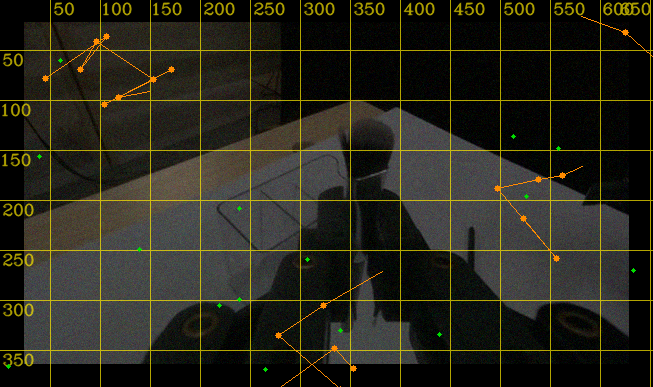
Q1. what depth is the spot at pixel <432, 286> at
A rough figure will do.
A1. 6 cm.

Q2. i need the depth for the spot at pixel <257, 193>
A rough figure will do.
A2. 26 cm.

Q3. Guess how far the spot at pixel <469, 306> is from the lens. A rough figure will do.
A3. 6 cm.

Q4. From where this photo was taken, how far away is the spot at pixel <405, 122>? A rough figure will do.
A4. 61 cm.

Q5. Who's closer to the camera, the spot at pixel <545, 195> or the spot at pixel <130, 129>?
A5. The spot at pixel <545, 195>.

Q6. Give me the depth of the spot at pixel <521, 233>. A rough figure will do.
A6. 41 cm.

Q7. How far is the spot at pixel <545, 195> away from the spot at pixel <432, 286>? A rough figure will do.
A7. 53 cm.

